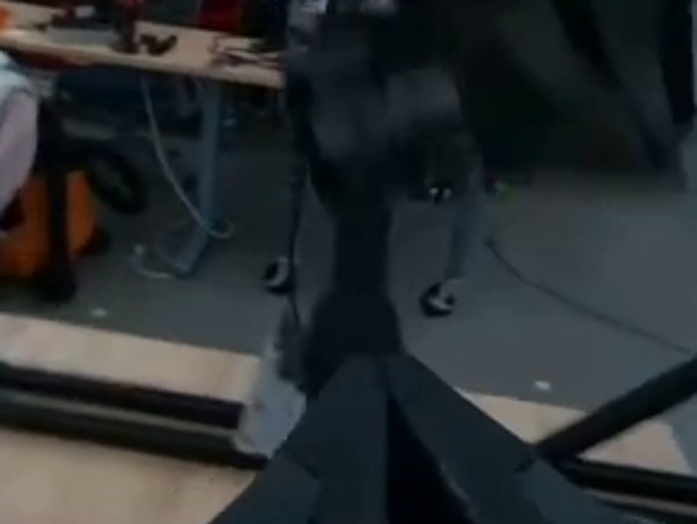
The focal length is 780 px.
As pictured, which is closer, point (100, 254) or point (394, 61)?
point (394, 61)

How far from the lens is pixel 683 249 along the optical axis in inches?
145.82

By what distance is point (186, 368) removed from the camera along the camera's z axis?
78.4cm

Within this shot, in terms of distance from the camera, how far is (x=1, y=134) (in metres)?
1.774

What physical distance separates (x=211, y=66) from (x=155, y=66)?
185 millimetres

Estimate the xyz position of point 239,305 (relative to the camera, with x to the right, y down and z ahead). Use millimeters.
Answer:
(-358, 142, 2562)

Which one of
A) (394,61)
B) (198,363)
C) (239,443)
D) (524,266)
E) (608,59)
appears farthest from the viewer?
(524,266)

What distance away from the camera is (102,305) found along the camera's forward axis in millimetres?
2429

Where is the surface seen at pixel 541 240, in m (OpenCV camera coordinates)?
(0.874, -0.099, 3.571)

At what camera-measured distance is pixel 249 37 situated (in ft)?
10.357

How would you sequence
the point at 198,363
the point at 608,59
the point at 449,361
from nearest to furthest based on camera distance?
1. the point at 608,59
2. the point at 198,363
3. the point at 449,361

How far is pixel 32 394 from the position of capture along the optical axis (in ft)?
2.315

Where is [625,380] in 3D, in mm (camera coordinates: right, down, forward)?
(927, 396, 2631)

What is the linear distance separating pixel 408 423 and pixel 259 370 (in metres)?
0.702

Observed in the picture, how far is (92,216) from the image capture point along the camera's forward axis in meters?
2.686

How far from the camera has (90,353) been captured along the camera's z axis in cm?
78.0

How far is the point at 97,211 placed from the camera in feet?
9.444

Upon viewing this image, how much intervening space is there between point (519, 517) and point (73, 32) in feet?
9.454

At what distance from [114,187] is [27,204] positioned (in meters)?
0.608

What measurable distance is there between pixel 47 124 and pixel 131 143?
743 mm

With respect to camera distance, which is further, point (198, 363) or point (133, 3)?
point (133, 3)

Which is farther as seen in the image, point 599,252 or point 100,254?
point 599,252

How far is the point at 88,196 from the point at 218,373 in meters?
2.026
